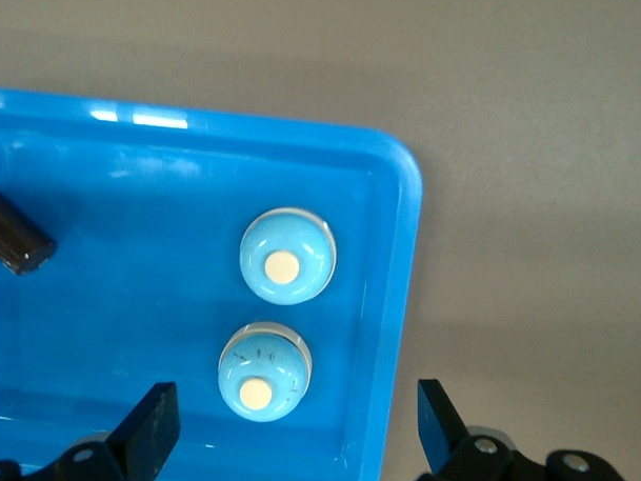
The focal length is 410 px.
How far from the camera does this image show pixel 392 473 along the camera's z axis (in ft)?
0.995

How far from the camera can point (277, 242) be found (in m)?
0.244

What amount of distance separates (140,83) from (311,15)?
0.121m

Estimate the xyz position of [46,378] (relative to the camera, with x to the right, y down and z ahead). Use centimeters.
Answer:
(-20.5, 10.3, 30.4)

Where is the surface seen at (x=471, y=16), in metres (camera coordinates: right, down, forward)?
(0.094, -0.140, 0.252)

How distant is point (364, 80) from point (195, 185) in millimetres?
132

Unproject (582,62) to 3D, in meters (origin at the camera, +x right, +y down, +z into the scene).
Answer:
(0.165, -0.112, 0.252)

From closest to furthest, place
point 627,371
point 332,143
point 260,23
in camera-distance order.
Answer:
point 332,143 → point 260,23 → point 627,371

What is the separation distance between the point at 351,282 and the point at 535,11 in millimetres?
208

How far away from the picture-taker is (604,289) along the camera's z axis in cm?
27.3

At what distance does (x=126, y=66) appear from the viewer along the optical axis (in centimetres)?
26.9

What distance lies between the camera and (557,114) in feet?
0.845

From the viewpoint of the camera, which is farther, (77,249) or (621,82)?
(77,249)

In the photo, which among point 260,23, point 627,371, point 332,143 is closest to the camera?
point 332,143

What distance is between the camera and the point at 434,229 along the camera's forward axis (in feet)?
0.897

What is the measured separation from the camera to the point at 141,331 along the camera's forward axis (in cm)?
29.5

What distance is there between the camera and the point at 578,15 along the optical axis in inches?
9.76

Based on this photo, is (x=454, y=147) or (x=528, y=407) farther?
(x=528, y=407)

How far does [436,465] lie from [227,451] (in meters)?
0.229

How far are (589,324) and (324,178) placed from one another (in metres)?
0.209

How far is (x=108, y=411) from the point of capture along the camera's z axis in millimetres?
307

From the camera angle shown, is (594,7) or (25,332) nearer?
(594,7)
